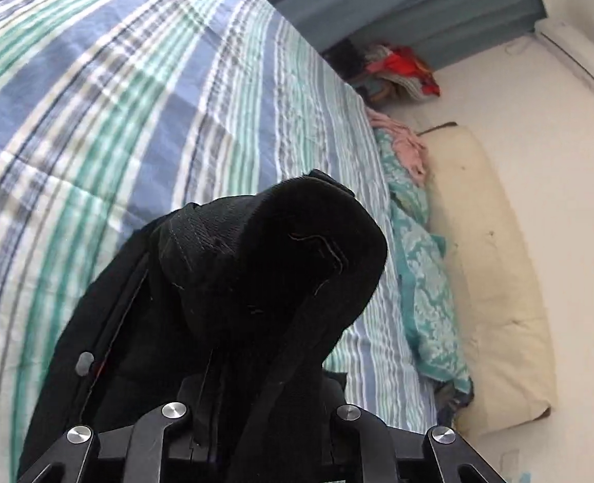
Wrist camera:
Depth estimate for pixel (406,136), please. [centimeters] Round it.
~164 centimeters
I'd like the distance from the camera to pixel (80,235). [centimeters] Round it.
~25 centimeters
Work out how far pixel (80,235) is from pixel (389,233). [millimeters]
~1054 millimeters
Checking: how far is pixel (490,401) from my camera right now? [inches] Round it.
~39 inches
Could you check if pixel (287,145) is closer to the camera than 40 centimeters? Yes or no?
no
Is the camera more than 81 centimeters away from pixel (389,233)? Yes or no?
yes
